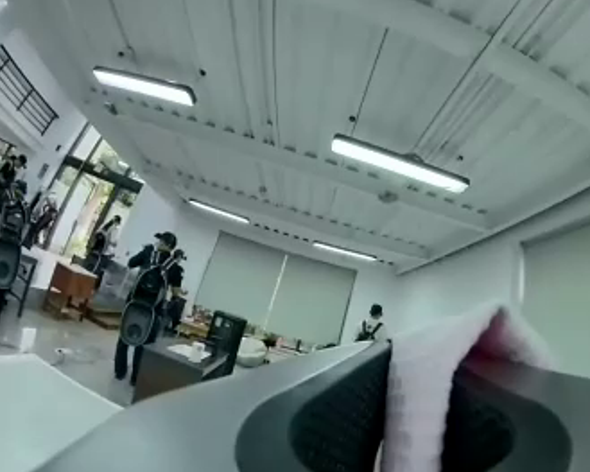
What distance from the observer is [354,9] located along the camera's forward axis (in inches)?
44.43

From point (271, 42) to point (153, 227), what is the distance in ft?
15.74

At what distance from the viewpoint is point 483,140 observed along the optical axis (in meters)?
1.78

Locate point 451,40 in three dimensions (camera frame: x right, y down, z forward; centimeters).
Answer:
(74.3, -103.6, 103.7)

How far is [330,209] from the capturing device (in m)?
4.30

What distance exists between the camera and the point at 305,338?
542.3cm

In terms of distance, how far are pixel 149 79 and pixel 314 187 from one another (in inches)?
91.86

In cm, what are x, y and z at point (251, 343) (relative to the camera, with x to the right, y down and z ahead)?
(-96.3, 223.2, 582.9)

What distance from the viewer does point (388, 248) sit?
455.6 cm

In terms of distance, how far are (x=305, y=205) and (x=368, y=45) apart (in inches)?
123.55

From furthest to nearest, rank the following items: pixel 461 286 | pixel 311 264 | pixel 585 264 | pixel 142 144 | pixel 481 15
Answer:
pixel 311 264, pixel 142 144, pixel 461 286, pixel 585 264, pixel 481 15

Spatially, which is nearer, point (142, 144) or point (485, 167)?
point (485, 167)

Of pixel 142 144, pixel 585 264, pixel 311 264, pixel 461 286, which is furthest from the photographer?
pixel 311 264

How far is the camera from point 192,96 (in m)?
2.23

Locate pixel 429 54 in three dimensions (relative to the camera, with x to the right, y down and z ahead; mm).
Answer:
(773, -1153, 1335)

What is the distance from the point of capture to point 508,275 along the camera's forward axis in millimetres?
2525

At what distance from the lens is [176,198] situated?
18.690 feet

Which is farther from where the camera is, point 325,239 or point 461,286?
point 325,239

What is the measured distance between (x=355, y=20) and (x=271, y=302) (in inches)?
196.95

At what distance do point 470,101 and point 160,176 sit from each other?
16.481 ft

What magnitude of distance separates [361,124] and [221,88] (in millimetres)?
1406

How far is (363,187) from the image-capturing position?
2.94 metres
